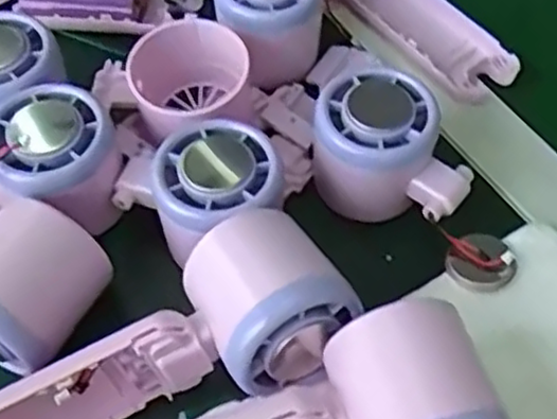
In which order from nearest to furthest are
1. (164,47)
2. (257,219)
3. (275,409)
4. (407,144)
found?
(275,409), (257,219), (407,144), (164,47)

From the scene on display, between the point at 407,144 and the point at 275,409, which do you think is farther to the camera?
the point at 407,144

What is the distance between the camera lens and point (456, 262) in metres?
0.330

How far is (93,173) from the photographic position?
319mm

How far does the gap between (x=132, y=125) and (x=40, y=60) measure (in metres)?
0.057

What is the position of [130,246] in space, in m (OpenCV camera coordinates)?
(-0.075, 0.019, 0.374)

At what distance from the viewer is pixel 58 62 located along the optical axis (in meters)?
0.351

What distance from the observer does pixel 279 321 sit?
0.858 ft

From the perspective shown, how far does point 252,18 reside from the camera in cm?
36.7

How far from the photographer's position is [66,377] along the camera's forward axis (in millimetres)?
270

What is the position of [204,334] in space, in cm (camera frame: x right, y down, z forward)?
(-2.8, 4.8, 28.1)

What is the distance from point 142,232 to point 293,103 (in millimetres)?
104

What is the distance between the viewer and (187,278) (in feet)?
0.965

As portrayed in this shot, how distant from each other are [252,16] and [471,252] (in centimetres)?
15.7

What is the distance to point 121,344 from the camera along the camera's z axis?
0.274m

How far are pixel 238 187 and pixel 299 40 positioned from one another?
0.375 ft

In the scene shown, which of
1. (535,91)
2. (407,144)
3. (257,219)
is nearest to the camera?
(257,219)

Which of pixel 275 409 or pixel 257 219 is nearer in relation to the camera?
pixel 275 409

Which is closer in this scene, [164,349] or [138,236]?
[164,349]

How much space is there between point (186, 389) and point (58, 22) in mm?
226

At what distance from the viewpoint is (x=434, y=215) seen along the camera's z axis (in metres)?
0.331

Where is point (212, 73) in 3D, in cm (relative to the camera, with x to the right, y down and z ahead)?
(-3.5, -7.1, 38.8)

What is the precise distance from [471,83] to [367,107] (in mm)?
89
